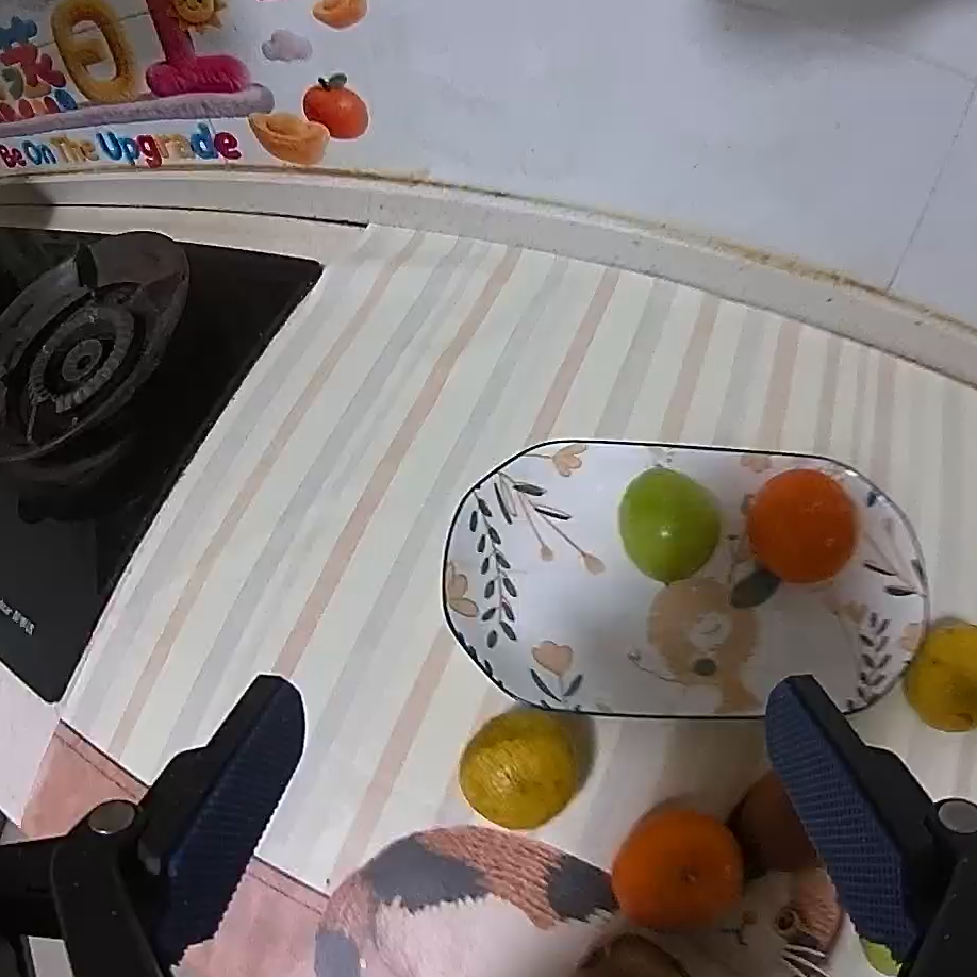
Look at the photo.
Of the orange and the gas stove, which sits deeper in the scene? The gas stove
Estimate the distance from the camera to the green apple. Around 331 millimeters
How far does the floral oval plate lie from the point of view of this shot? Around 351 millimeters
